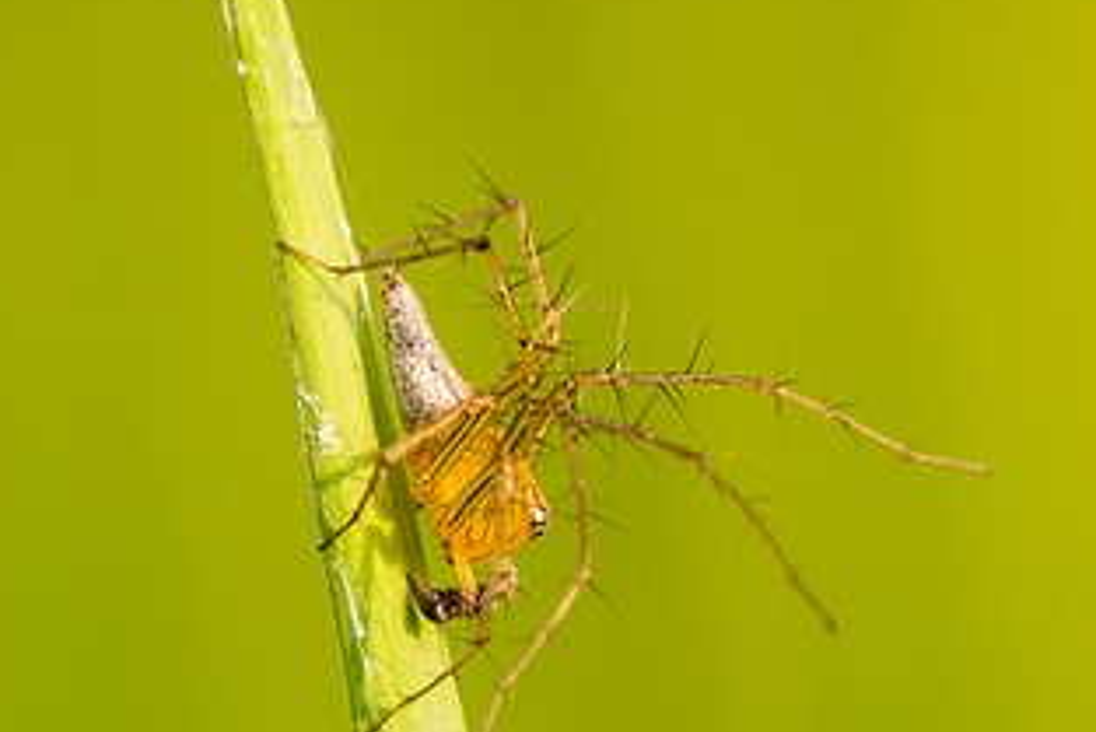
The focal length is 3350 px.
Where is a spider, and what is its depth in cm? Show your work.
Position in the image: (516, 432)
Edges: (292, 250), (831, 628)
Size in pixels = √((831 - 292)² + (628 - 250)²) = 658 px
Actual size ≈ 1.5 cm
Depth = focal length × actual size / size in pixels = 3350 × 1.5 / 658 = 7.6 cm
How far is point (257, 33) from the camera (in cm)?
6.2
